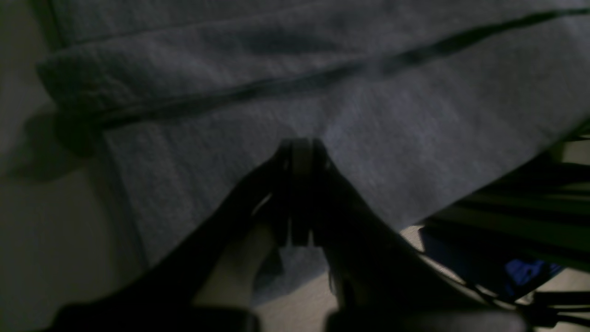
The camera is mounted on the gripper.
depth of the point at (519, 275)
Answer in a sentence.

From the viewpoint of this photo, the point at (519, 275) is 16.1 centimetres away.

